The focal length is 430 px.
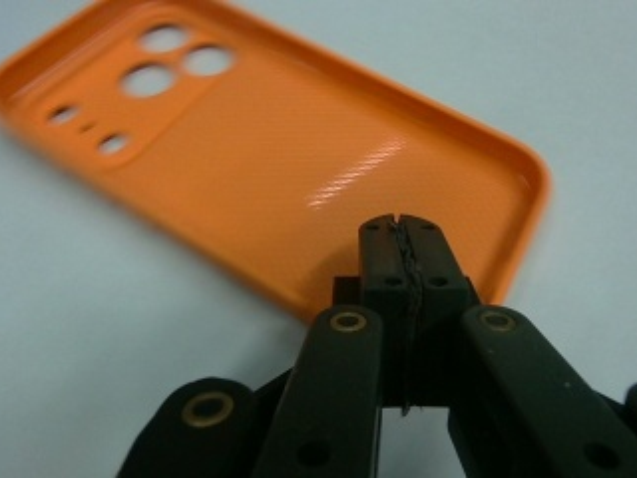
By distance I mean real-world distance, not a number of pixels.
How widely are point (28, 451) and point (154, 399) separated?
0.086ft

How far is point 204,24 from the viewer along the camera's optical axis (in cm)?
15.7

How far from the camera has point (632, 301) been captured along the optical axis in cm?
10.8

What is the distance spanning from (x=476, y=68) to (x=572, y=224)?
0.220 feet

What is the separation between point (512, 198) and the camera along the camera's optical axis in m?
0.12

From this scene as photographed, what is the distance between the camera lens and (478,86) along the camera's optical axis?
0.480 ft

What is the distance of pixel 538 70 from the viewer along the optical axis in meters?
0.15

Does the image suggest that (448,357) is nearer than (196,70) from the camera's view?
Yes

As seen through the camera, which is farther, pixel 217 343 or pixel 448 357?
pixel 217 343

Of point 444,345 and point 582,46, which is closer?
point 444,345

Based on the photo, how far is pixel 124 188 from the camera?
0.415ft

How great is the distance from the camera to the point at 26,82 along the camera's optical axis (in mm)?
143

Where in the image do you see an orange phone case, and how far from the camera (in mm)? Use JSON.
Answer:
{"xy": [263, 170], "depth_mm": 129}

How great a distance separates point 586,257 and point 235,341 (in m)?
0.10

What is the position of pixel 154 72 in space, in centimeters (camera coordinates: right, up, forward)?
(-5.5, 5.6, 15.0)

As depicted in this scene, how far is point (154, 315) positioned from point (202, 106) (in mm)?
68

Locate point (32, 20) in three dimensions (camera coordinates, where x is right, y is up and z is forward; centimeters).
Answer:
(-10.2, 7.9, 16.5)

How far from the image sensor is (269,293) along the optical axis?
0.364 ft
